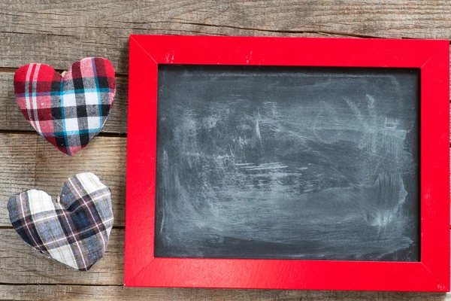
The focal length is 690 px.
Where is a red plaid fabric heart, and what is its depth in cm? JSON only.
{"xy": [67, 101], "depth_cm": 52.5}
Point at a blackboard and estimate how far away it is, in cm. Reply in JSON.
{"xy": [287, 162], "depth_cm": 53.9}
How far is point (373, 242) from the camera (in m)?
0.537
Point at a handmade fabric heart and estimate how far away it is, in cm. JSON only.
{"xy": [66, 220], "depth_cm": 52.5}
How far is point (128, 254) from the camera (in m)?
0.532
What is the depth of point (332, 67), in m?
0.538
